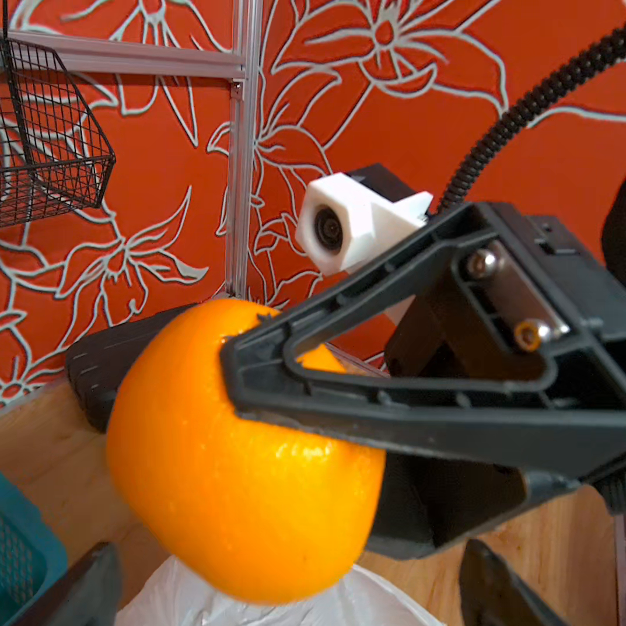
the depth move for the orange at (252, 497) to reach the basket at (0, 560), relative to the camera, is farther
In the frame, the basket at (0, 560) relative to the orange at (252, 497) is on the left.
best vertical move in the frame to get away from the orange at (252, 497): down
